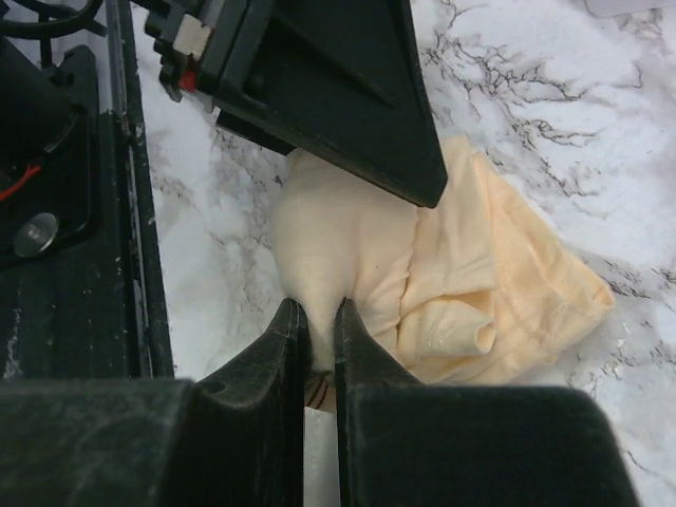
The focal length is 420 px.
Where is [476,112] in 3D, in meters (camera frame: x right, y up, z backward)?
(0.069, 0.073, -0.210)

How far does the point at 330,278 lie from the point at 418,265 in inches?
1.60

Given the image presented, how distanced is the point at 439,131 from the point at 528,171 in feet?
0.160

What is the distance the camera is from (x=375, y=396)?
0.109ft

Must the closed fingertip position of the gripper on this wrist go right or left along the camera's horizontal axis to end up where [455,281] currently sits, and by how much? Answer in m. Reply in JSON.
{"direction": "right", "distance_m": 0.047}

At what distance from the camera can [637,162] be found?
175mm

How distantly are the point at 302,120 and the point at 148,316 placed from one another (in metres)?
0.145

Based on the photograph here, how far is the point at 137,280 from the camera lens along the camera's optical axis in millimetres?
221

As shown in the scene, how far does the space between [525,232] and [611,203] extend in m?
0.044

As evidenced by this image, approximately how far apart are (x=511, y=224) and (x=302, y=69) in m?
0.098

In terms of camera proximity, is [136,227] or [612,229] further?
[136,227]

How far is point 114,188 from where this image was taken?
253 mm

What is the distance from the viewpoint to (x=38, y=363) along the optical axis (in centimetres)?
20.7

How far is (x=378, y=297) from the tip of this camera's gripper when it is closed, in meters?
0.020

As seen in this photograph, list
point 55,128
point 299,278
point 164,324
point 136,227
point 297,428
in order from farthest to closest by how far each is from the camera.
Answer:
point 55,128 → point 136,227 → point 164,324 → point 299,278 → point 297,428

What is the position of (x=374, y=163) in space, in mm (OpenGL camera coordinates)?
(10, 29, -127)

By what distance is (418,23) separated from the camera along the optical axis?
25.3cm

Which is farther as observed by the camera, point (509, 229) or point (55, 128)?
point (55, 128)

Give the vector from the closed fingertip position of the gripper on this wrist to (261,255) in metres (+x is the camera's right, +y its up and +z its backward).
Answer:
(-0.033, 0.020, -0.055)

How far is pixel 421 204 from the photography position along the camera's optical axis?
141 millimetres

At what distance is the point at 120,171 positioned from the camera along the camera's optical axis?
0.262 m

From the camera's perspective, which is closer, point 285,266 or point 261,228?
point 285,266

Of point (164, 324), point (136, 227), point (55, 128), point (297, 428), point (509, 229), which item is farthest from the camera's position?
point (55, 128)

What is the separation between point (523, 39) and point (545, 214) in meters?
0.113

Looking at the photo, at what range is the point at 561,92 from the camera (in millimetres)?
202

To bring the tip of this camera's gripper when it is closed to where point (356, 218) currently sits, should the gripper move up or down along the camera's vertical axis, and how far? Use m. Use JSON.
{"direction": "up", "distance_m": 0.033}

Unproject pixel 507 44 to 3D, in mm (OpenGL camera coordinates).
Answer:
(91, 117, -226)
